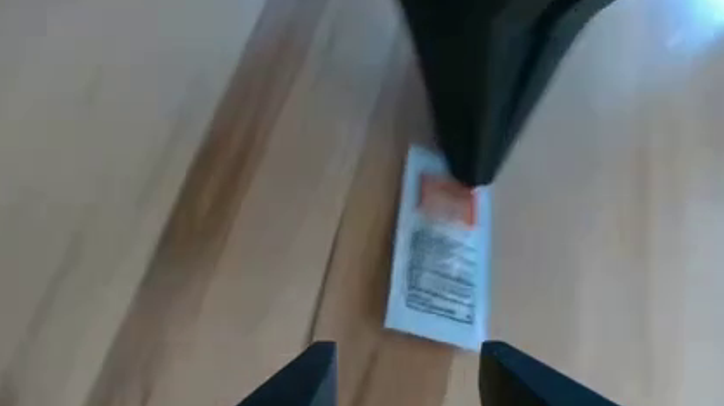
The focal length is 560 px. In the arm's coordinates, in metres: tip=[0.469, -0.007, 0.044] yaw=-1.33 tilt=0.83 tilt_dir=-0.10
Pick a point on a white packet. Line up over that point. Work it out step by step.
White packet: at (443, 229)
Where the gripper would land: (338, 401)
Offset right in the picture ≈ 0.033 m
Offset up in the picture ≈ 0.055 m
Picture right, in the arm's axes = (cos(yaw), sin(yaw)) = (cos(-1.33), sin(-1.33)) = (0.238, -0.971)
Picture up, in the arm's axes = (-sin(yaw), cos(yaw)) = (0.971, 0.238)
Move = offset right × picture right + offset up × picture up = 0.033 × (0.238, -0.971) + 0.055 × (0.971, 0.238) = (0.061, -0.019) m
Target = tip + move = (0.469, -0.007) + (0.061, -0.019) = (0.530, -0.026) m
Distance to move = √(0.061² + (-0.019)²) = 0.064 m
Lined up before the move (within 0.02 m)? 0.064 ≥ 0.02, so no
